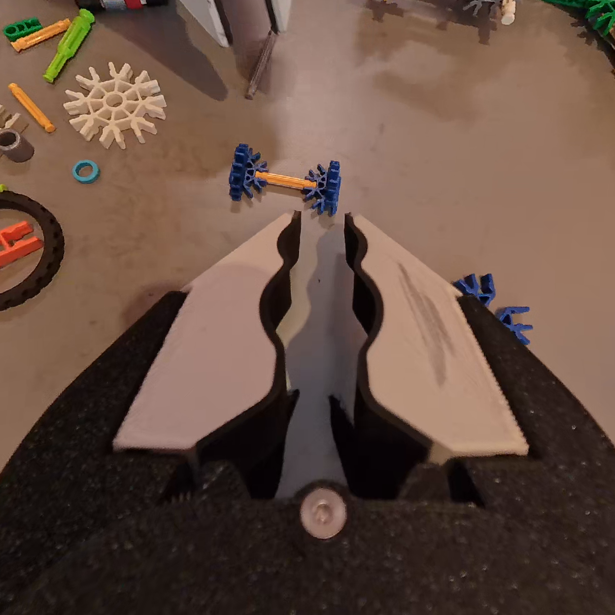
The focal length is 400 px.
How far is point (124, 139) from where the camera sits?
16.1cm

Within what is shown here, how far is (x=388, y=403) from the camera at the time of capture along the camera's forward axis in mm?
72

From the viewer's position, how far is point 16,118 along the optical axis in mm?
152

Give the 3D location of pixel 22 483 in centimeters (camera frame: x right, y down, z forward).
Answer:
(-4.1, 2.5, 6.4)

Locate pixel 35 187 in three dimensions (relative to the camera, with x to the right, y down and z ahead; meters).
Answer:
(-0.105, -0.049, 0.155)

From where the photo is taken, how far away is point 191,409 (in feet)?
0.237

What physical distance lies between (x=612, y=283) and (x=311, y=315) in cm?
13.7

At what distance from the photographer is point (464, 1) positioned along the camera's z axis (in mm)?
178

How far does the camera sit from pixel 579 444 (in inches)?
2.57

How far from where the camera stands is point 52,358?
5.80 inches

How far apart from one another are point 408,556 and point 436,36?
0.223m

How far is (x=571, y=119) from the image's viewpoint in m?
0.184

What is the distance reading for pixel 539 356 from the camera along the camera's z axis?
16.4 centimetres

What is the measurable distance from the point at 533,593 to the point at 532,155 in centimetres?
18.8

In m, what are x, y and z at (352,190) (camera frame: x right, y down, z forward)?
(0.020, -0.052, 0.168)
